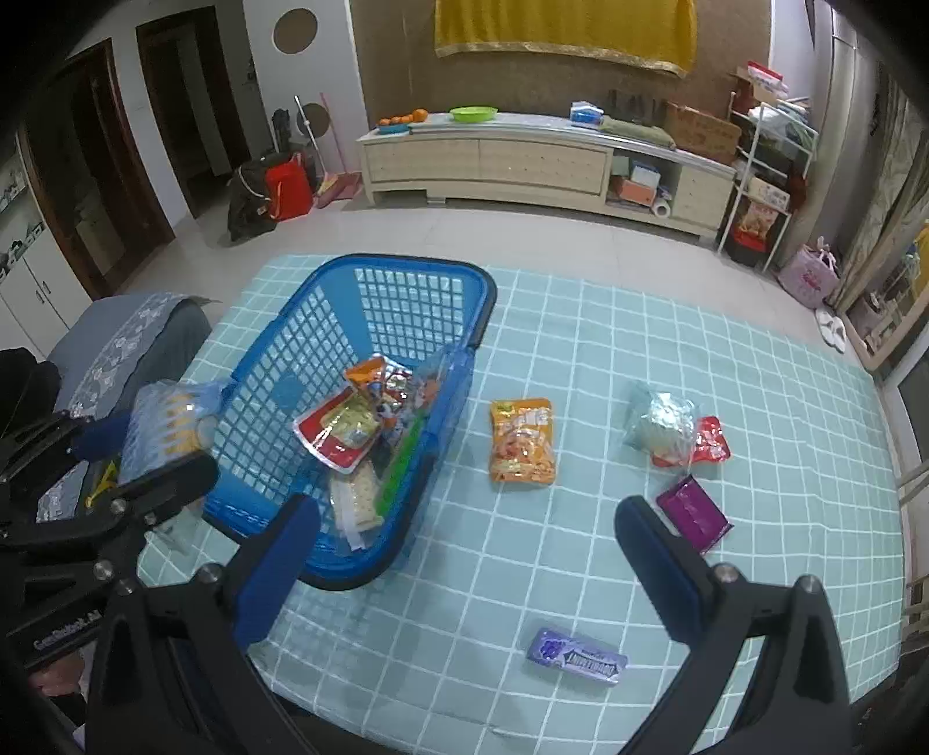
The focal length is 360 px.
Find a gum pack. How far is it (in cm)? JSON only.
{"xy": [578, 657], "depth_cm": 20.5}
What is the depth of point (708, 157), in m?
1.011
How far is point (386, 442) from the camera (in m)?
0.330
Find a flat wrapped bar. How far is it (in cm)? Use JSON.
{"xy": [694, 511], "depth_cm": 27.2}
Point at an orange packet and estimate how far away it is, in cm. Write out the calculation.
Position in the image: (521, 442)
Edge pixels: (492, 441), (553, 441)
Apparent size = 553 − 492 = 61 px
True size ≈ 5.9 cm
Depth = focal length × true size / apparent size = 360 × 5.9 / 61 = 34.8 cm
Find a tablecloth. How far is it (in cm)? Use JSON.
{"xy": [581, 348], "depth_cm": 39.6}
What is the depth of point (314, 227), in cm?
152.3
